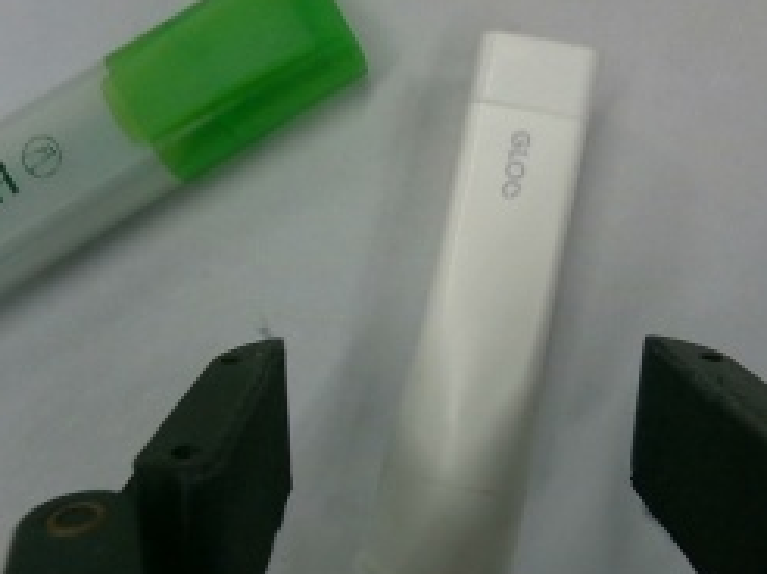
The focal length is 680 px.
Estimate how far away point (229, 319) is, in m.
0.127
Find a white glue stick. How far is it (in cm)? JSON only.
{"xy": [481, 325], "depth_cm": 10.5}
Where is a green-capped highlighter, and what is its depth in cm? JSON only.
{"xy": [42, 185], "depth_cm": 11.5}
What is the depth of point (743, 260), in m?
0.122
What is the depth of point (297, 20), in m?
0.114
